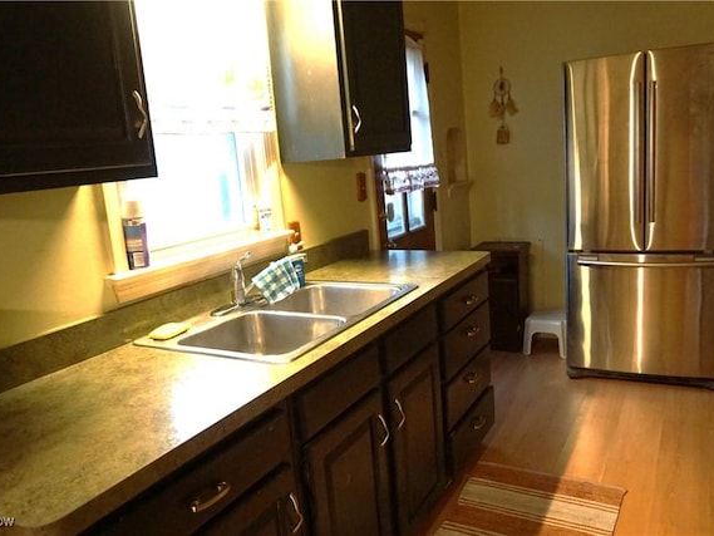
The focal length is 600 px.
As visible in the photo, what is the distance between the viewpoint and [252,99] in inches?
84.6

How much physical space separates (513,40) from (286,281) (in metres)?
2.76

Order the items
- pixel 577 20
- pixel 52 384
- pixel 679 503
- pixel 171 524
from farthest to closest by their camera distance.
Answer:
pixel 577 20 → pixel 679 503 → pixel 52 384 → pixel 171 524

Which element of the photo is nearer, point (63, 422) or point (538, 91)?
point (63, 422)

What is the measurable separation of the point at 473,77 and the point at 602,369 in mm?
2108

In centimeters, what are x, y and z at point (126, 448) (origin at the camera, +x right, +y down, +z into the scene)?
(-41, 32, 106)

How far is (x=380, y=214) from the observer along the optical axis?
306 cm

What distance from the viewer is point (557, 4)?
12.4 feet

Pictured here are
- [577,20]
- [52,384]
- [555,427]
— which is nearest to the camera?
[52,384]

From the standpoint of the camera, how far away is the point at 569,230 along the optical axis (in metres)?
3.29

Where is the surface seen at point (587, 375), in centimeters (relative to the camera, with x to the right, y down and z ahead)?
(132, 62, 344)

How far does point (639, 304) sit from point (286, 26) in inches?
89.7

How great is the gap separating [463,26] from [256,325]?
9.96 ft

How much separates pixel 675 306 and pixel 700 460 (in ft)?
2.85

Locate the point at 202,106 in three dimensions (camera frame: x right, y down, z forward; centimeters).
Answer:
(-50, -52, 192)

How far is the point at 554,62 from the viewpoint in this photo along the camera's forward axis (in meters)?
3.87

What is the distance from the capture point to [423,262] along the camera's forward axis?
8.00 ft

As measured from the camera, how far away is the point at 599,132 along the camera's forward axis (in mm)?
3085

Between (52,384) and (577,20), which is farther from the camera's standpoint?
(577,20)

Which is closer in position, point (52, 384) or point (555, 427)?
point (52, 384)

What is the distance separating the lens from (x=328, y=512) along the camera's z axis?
1.53m

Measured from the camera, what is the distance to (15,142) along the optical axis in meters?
1.14

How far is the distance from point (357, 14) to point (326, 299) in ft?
3.44
